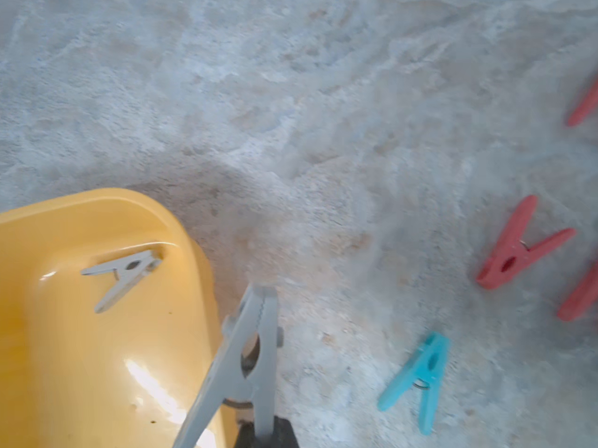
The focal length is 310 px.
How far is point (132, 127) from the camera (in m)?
0.24
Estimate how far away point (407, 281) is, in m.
0.20
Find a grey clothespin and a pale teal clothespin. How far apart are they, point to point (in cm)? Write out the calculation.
Grey clothespin: at (241, 378), depth ≈ 9.0 cm
Pale teal clothespin: at (421, 374), depth ≈ 18.5 cm
Difference across the image ≈ 10.5 cm
Depth difference = 18.5 − 9.0 = 9.5 cm
Total distance = √(difference across the image² + depth difference²) = √(10.5² + 9.5²) = 14.2 cm
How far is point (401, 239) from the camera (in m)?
0.20
